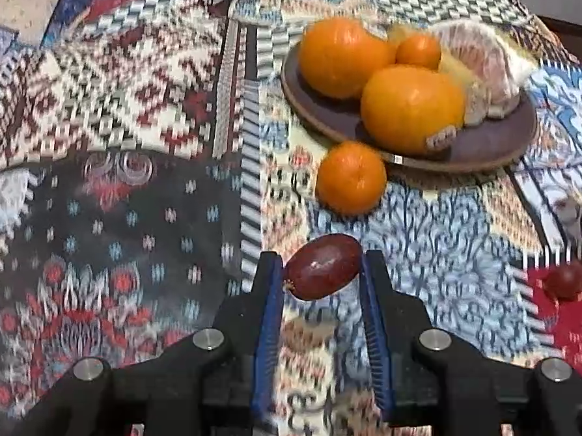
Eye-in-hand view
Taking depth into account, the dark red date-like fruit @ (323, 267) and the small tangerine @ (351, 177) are 8.7 cm apart.
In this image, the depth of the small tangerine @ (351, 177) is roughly 20.3 cm.
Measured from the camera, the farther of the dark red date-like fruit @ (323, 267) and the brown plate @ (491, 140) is the brown plate.
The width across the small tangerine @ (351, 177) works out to 3.6 cm.
